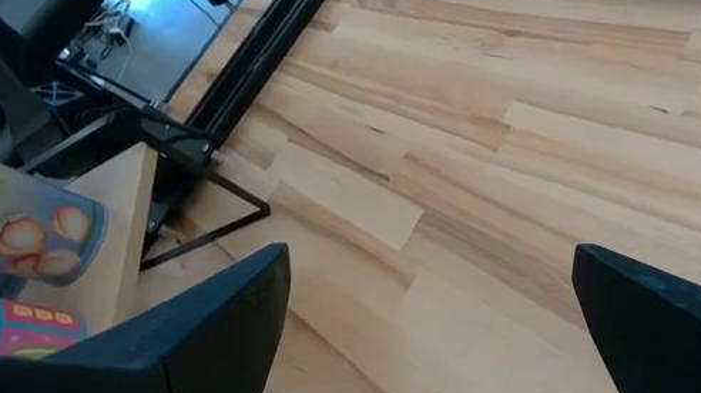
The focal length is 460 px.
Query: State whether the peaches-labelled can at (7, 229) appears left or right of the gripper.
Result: Left
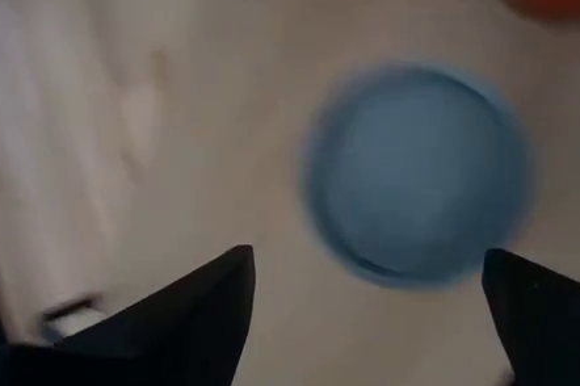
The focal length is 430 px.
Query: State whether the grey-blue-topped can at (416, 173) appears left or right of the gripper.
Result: Right
